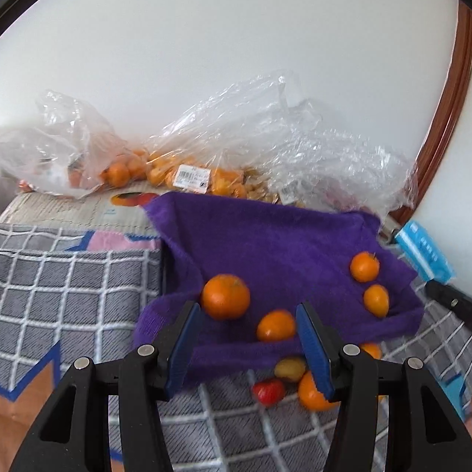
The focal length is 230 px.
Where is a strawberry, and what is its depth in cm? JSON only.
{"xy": [269, 392], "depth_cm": 14.1}
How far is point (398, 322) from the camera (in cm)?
21.1
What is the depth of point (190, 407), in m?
0.131
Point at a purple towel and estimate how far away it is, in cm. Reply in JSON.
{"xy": [292, 256], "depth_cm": 29.1}
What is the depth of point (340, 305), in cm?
24.6
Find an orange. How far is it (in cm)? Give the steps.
Location: (226, 294)
Edge pixels: (201, 298), (249, 295)
Span in pixels = √((249 − 201)² + (298 − 295)²) = 48 px
Physical span ≈ 4.1 cm
Depth = focal length × physical span ÷ span in pixels = 230 × 4.1 ÷ 48 = 19.6 cm
